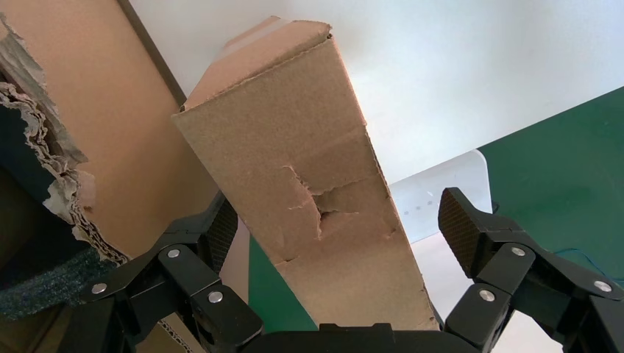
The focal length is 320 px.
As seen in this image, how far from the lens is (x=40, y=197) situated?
0.389 metres

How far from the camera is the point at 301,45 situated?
91mm

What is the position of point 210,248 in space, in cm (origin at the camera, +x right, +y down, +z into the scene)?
(-3.9, 2.6, 12.1)

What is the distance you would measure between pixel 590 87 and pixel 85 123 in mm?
522

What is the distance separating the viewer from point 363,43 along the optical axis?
326 millimetres

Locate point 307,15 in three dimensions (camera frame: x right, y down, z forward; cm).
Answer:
(-0.5, -15.9, 30.7)

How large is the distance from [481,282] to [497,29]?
351mm

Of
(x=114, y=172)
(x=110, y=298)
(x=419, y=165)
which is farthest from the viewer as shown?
(x=419, y=165)

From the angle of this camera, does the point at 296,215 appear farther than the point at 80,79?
No

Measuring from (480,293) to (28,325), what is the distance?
504mm

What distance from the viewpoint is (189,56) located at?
0.304m

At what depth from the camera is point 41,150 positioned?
13.2 centimetres

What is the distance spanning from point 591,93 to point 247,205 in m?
0.483

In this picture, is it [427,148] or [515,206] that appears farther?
[515,206]

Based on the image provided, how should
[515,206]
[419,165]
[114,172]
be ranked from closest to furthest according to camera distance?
[114,172] < [419,165] < [515,206]

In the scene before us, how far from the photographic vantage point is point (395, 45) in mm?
333

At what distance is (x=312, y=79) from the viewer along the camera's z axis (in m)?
0.095

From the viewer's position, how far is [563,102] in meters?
0.395

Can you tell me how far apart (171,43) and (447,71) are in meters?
0.286

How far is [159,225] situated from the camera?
204mm

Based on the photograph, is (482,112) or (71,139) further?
(482,112)

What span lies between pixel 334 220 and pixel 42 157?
124mm

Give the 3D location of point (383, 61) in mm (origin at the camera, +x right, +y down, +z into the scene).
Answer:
(74, -126, 337)
